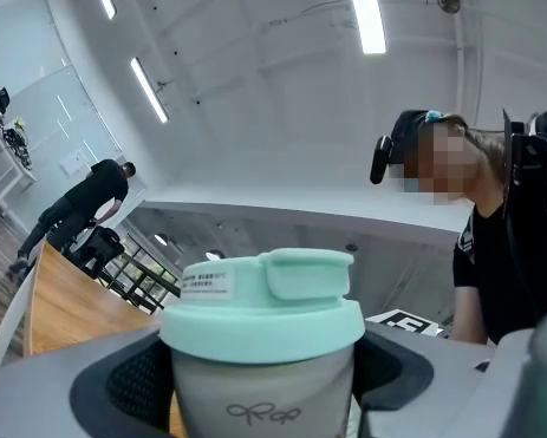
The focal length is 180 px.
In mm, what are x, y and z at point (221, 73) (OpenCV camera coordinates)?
(-835, -2466, 2526)

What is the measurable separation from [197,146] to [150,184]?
1.358 metres

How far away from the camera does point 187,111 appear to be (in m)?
3.192

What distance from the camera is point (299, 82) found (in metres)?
2.271

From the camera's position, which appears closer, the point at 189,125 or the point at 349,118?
the point at 349,118

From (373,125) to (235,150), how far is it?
254.4 cm

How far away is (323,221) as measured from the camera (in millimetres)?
1767

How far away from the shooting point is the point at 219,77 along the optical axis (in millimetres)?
2577

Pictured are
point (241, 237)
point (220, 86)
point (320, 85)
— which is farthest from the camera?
point (241, 237)

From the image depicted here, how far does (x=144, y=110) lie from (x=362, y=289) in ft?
24.023

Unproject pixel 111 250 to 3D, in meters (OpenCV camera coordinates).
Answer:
(-2.096, 0.370, 1.795)

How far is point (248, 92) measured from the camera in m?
2.644

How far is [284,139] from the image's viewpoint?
3030mm

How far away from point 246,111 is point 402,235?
2.987m

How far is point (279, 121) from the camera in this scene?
2816mm

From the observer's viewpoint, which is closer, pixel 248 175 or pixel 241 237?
pixel 248 175

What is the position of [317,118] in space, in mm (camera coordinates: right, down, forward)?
(669, -1542, 2551)

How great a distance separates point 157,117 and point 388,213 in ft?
15.110

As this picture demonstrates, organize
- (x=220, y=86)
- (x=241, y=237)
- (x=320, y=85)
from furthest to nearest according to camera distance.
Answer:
(x=241, y=237) → (x=220, y=86) → (x=320, y=85)

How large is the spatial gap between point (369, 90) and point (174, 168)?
4172mm

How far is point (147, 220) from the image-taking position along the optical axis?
5683mm

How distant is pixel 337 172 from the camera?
2188mm
